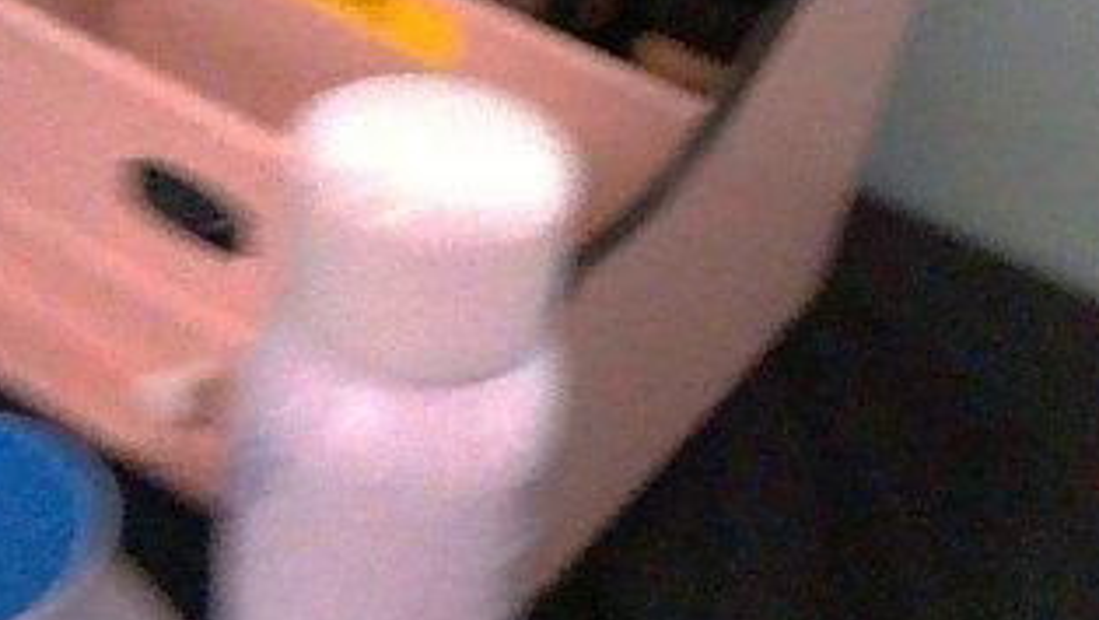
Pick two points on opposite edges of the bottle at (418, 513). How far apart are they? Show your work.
Actual span: about 4.2 cm
Edges: (230, 484), (534, 532)
Apparent span = sqrt((534 - 230)^2 + (532 - 484)^2) = 308 px
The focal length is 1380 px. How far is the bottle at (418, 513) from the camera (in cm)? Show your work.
Distance = focal length * actual span / apparent span = 1380 * 4.2 / 308 = 18.8 cm
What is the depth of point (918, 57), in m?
0.484
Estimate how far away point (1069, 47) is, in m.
0.460
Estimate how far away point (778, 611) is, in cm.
32.7
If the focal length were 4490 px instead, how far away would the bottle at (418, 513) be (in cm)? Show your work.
Distance = focal length * actual span / apparent span = 4490 * 4.2 / 308 = 61.2 cm
